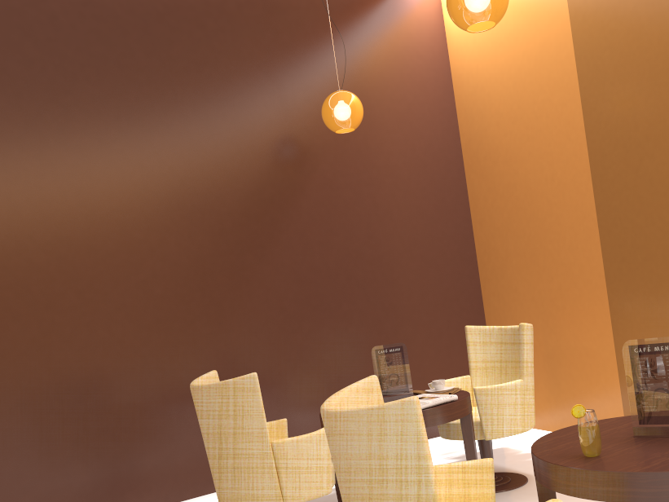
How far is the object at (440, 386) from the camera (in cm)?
431.3
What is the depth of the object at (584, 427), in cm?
231.9
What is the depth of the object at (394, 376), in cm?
421.0
